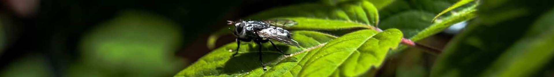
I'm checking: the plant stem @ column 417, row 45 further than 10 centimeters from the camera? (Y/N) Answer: Y
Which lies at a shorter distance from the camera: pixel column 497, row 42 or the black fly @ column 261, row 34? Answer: Pixel column 497, row 42
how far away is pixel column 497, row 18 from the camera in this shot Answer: 11.1 centimeters
